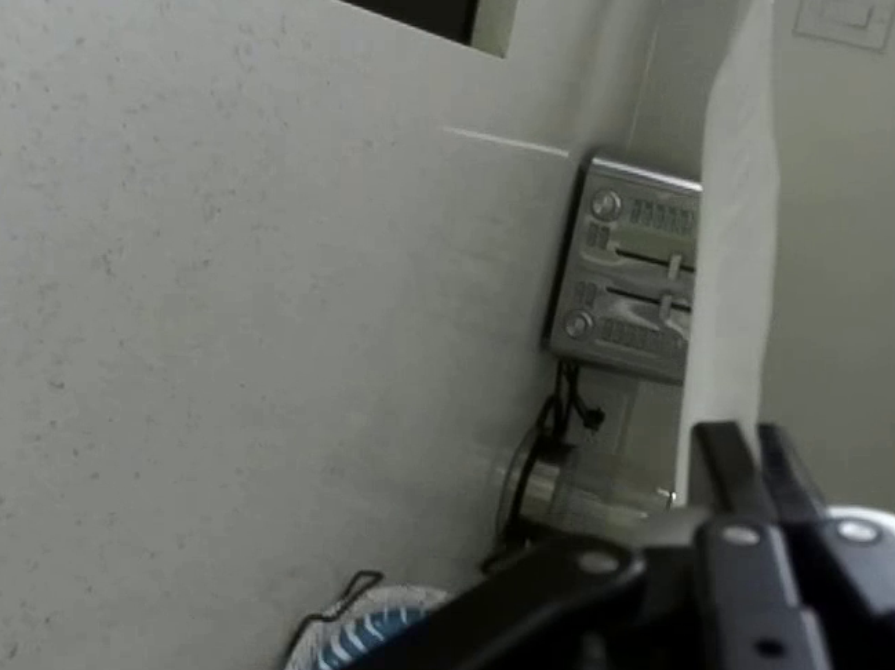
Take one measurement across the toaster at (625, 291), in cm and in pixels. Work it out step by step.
Physical size ~ 23.9 cm
Opposite edges: (610, 369), (650, 170)
Size in pixels = sqrt((650 - 610)**2 + (369 - 170)**2) = 203 px
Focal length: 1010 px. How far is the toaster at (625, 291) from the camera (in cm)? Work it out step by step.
Distance = focal length * physical size / size in pixels = 1010 * 23.9 / 203 = 118.9 cm
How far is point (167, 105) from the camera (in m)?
0.437
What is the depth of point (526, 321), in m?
1.156
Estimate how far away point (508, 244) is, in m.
0.998
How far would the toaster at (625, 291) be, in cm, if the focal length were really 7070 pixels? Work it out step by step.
Distance = focal length * physical size / size in pixels = 7070 * 23.9 / 203 = 832.4 cm
